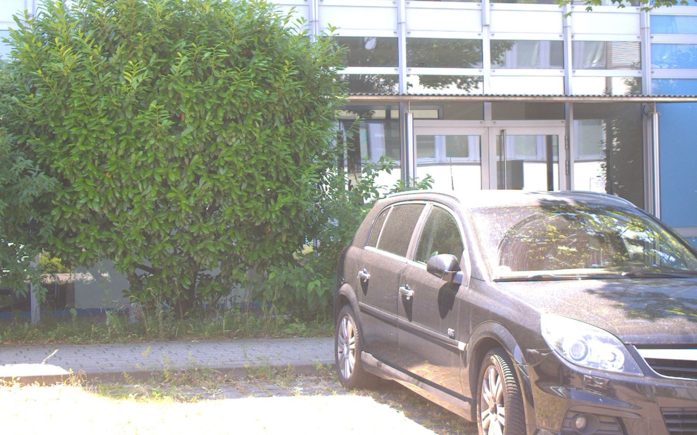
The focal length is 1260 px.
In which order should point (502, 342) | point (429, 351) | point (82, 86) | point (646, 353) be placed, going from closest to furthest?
point (646, 353), point (502, 342), point (429, 351), point (82, 86)

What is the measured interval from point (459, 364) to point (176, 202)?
5.09 m

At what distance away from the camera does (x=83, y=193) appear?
37.9ft

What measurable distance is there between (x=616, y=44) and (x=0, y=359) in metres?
10.3

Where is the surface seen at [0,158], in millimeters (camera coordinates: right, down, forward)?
(-3105, -527, 11182)

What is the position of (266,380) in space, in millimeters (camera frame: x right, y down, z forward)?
(-640, 1265, 9815)

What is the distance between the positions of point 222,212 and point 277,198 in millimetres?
549

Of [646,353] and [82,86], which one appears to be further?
[82,86]

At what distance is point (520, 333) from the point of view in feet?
21.2

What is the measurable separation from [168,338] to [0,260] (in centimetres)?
168

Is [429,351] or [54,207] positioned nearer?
[429,351]

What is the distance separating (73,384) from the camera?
946 cm

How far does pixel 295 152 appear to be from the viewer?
1206 centimetres

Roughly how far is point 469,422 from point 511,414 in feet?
2.13

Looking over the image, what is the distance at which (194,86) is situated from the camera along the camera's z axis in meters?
11.5

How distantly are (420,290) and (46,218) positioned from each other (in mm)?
4973

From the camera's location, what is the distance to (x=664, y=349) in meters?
5.95

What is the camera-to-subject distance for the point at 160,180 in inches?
450

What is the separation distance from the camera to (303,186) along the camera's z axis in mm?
12196

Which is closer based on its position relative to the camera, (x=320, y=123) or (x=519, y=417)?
(x=519, y=417)

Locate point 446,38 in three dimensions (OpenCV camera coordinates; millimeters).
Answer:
(1308, -2386, 16782)

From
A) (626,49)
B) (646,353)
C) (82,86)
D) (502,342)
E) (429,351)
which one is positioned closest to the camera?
(646,353)

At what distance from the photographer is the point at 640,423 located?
5.85 metres
